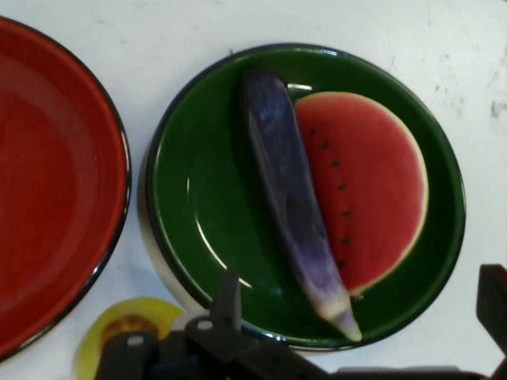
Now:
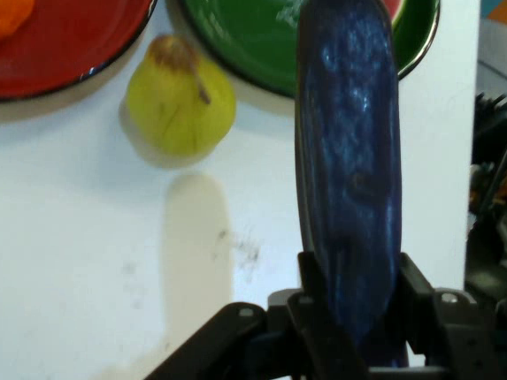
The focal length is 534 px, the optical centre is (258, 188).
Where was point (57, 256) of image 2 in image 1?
out of view
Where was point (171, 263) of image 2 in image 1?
out of view
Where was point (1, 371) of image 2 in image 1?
out of view
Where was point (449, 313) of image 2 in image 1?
on the gripper
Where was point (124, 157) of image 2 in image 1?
out of view
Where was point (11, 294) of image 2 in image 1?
out of view
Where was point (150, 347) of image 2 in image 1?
out of view
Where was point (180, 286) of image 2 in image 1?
out of view
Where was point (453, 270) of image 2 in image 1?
out of view
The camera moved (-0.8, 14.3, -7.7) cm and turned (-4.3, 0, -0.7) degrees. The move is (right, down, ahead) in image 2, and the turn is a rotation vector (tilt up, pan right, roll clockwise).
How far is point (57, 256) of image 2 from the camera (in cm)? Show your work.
Same point in image 1: out of view, so can't triangulate
Estimated depth ~ 37.8 cm
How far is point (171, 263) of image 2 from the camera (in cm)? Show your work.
Same point in image 1: out of view, so can't triangulate
Estimated depth ~ 39.0 cm
